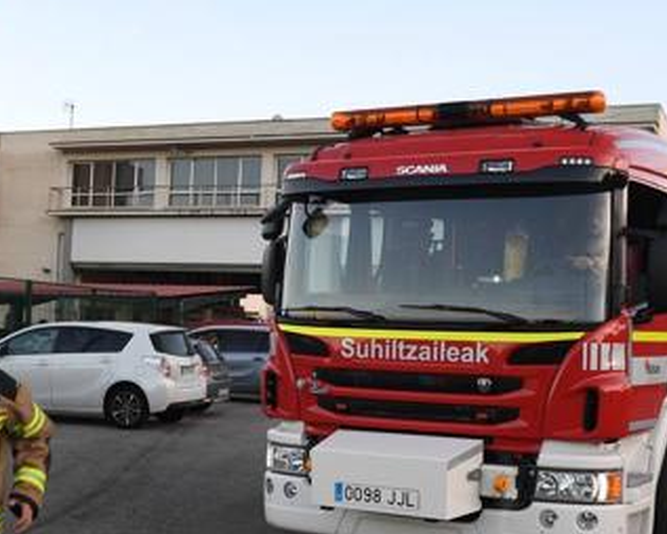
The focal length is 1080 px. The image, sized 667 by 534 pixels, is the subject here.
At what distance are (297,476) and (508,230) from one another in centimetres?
190

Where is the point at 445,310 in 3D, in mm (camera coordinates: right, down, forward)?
(626, 243, 6059)

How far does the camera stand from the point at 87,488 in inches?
398

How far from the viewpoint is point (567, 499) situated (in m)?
5.68

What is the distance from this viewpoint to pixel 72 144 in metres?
48.5

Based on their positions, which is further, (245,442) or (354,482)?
(245,442)

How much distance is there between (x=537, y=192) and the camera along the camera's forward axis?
6105mm

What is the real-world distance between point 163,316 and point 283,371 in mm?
28924

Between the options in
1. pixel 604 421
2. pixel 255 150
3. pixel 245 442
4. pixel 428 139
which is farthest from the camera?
pixel 255 150

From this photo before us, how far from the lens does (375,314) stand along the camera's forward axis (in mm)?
6240

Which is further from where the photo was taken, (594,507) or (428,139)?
(428,139)

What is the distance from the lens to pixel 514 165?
20.1ft

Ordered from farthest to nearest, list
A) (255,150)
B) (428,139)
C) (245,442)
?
(255,150) > (245,442) > (428,139)

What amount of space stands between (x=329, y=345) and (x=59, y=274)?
44.0m

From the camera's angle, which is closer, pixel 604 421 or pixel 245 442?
pixel 604 421

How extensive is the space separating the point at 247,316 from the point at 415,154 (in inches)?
1324

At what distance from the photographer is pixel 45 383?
15.8 m

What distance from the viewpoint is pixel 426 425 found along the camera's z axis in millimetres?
6005

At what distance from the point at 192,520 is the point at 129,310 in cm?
2270

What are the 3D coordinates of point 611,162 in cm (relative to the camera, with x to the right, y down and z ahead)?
(153, -57, 598)

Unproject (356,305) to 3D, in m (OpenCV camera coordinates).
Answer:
(0.14, 0.23, 6.36)

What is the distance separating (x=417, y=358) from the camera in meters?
6.00

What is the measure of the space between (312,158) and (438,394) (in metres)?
1.87
